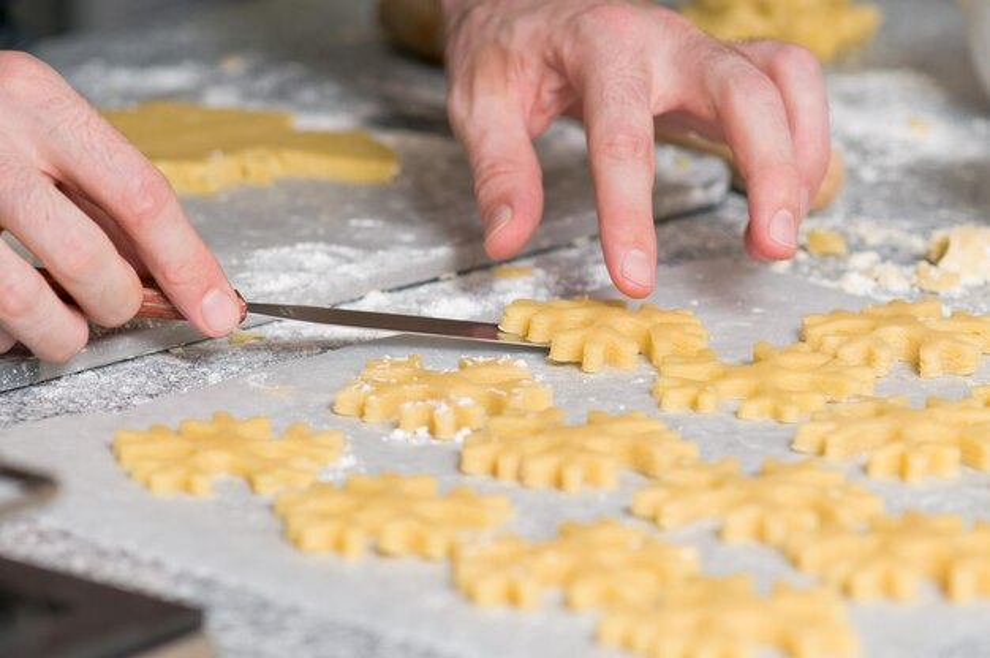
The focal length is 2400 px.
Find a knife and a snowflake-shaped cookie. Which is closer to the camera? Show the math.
Knife: at (323, 317), depth ≈ 83.2 cm
Snowflake-shaped cookie: at (756, 500), depth ≈ 70.3 cm
Compare the depths: 70.3 < 83.2
Closer: snowflake-shaped cookie
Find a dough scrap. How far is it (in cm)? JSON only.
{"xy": [245, 146], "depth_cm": 105.9}
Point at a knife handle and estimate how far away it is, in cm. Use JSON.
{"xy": [147, 299], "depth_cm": 82.1}
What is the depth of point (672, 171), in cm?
103.7
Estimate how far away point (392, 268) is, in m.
0.919
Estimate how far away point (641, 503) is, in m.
0.705
